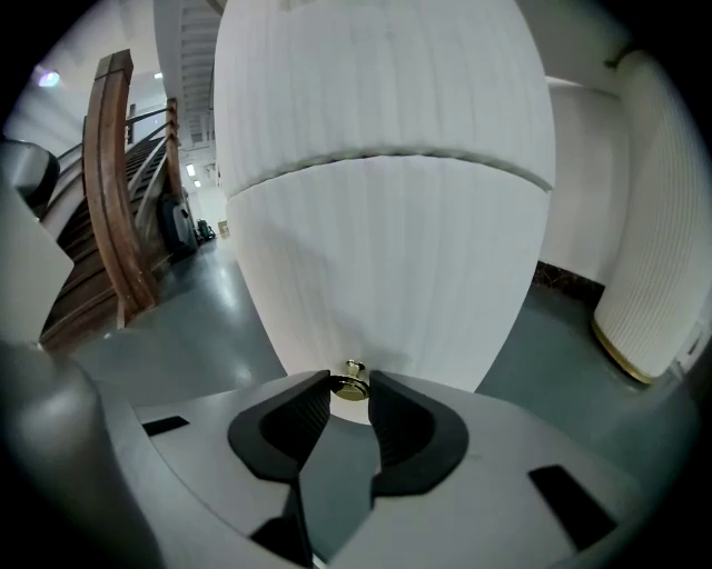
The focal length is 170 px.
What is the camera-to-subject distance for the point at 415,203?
0.061 metres

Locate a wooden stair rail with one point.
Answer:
(106, 201)

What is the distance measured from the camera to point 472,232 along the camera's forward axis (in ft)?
0.203
